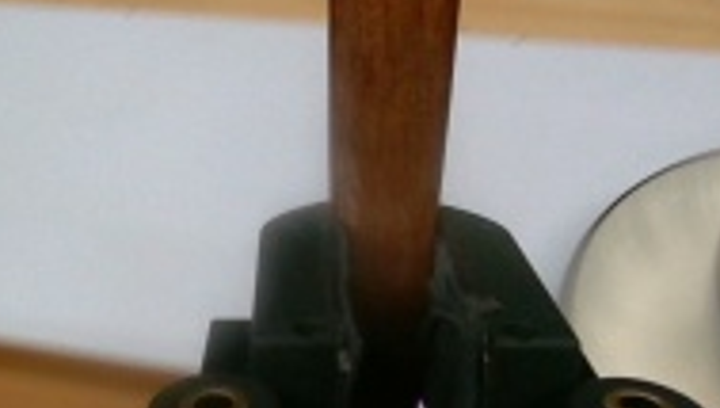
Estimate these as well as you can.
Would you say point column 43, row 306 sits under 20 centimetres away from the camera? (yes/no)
No
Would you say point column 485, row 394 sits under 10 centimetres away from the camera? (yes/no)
Yes
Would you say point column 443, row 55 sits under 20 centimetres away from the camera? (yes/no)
Yes
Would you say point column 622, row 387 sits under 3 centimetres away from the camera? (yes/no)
No
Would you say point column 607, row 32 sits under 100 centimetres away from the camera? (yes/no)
Yes
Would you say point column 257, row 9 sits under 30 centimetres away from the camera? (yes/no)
No
